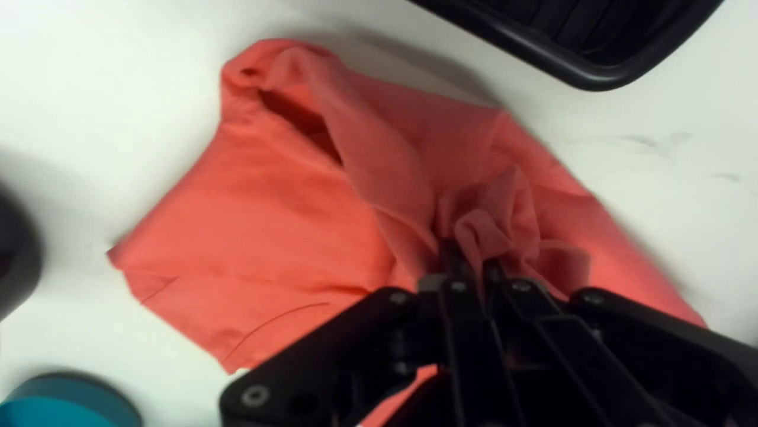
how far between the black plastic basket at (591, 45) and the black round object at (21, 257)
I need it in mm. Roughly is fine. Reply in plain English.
Around 366 mm, point to point.
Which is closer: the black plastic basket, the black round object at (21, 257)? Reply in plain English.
The black plastic basket is in front.
